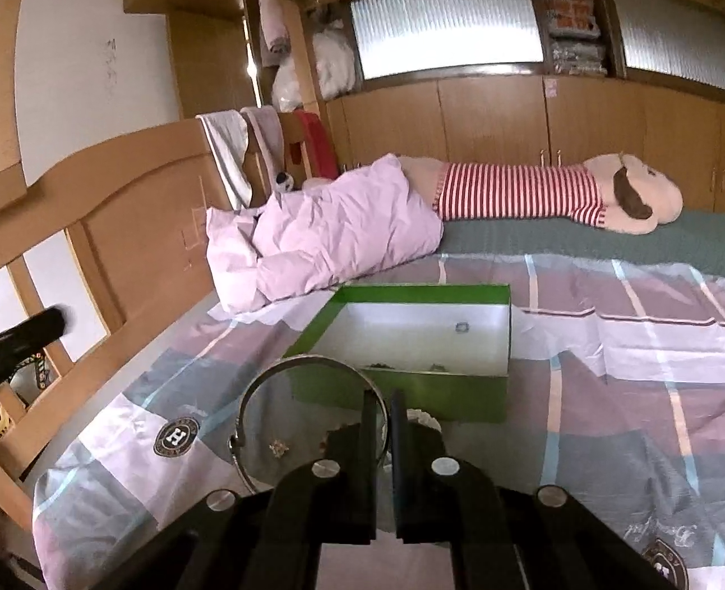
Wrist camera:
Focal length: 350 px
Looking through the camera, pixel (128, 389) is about 53.9 centimetres away.
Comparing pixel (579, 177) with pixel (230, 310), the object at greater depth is pixel (579, 177).
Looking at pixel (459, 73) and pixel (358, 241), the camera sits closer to pixel (358, 241).
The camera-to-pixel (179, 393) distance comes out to 50.7 centimetres.
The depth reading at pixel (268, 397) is 46.4 centimetres.
